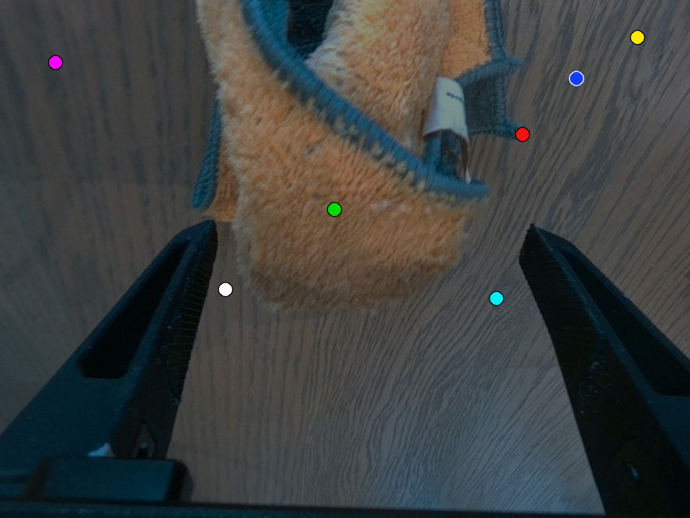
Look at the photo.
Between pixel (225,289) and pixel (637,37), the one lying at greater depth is pixel (225,289).
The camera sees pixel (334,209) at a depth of 9.5 centimeters.
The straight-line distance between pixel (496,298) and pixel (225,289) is 14.8 centimeters.
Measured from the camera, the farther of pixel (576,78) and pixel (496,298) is pixel (496,298).
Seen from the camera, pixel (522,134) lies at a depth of 17.5 centimeters.
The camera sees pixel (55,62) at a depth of 15.2 centimeters.
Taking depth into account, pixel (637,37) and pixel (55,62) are 20.5 centimeters apart.
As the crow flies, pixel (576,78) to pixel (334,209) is 13.4 centimeters.
